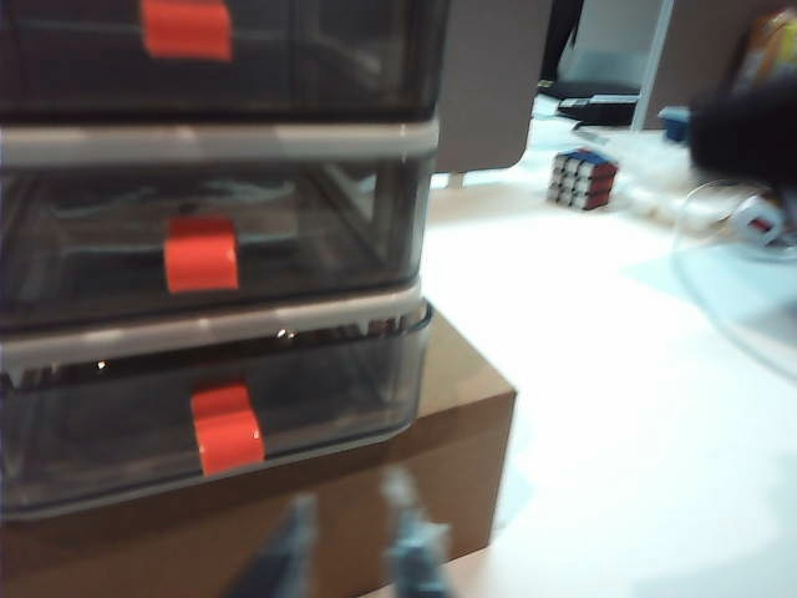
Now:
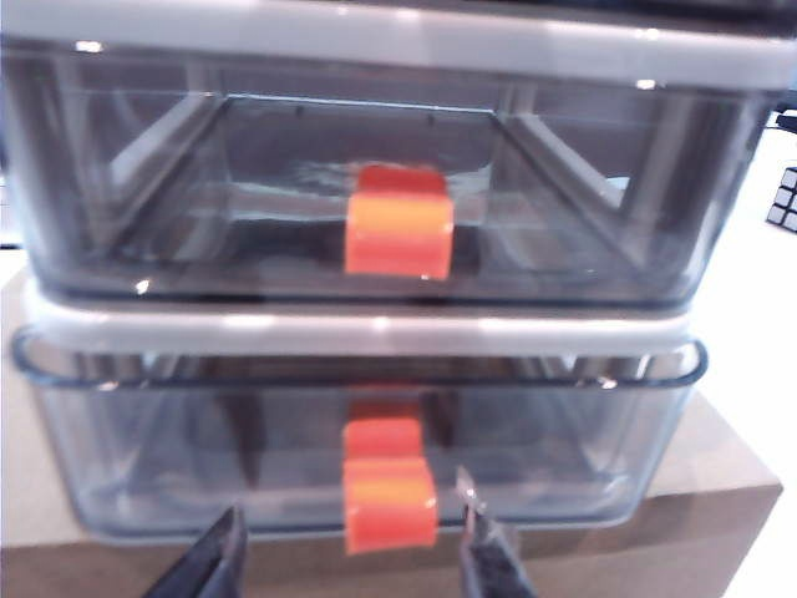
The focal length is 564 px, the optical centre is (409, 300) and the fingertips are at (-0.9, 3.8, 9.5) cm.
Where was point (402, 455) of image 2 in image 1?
[235, 410]
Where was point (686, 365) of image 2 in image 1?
[421, 318]
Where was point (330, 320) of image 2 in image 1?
[165, 326]
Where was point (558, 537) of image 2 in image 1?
[368, 452]
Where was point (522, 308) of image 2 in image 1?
[305, 297]
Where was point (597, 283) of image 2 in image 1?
[355, 274]
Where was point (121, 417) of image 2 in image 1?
[7, 426]
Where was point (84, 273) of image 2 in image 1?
out of view
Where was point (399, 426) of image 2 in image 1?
[231, 392]
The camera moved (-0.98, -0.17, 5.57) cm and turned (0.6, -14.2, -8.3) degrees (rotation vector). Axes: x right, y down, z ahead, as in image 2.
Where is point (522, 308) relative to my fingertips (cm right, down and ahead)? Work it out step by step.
Same point in image 1: (305, 297)
Lens distortion: small
Without the rotation = (305, 297) rotated by (-0.6, 14.2, 8.3) degrees = (447, 298)
Parallax in x = 447 - 522 = -75 px
Pixels from centre = 447 - 409 = 38 px
Depth = (focal length · move right - pixels from centre · move ahead) / parallax = (564 · (-0.98) - 38 · 5.57) / (-75) = (-552.72 - 211.66) / (-75) = -764.38 / (-75) = 10.2 cm
Right of the camera = (x - centre x) · depth / focal length = (522 - 409) · 10.2 / 564 = 2.0 cm
Down from the camera = (y - centre y) · depth / focal length = (308 - 300) · 10.2 / 564 = 0.1 cm
From the fingertips = (right, down, depth) - fingertips = (2.0, 0.1, 10.2) - (-0.9, 3.8, 9.5) = (2.9, -3.7, 0.7) cm
Would closing now pinch that exact spot? no
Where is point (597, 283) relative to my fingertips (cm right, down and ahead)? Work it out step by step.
Same point in image 1: (355, 274)
Lens distortion: small
Without the rotation = (355, 274) rotated by (-0.6, 14.2, 8.3) degrees = (499, 282)
Parallax in x = 499 - 597 = -98 px
Pixels from centre = 499 - 409 = 90 px
Depth = (focal length · move right - pixels from centre · move ahead) / parallax = (564 · (-0.98) - 90 · 5.57) / (-98) = (-552.72 - 501.3) / (-98) = -1054.02 / (-98) = 10.8 cm
Right of the camera = (x - centre x) · depth / focal length = (597 - 409) · 10.8 / 564 = 3.6 cm
Down from the camera = (y - centre y) · depth / focal length = (283 - 300) · 10.8 / 564 = -0.3 cm
From the fingertips = (right, down, depth) - fingertips = (3.6, -0.3, 10.8) - (-0.9, 3.8, 9.5) = (4.5, -4.1, 1.3) cm
Would closing now pinch that exact spot? no
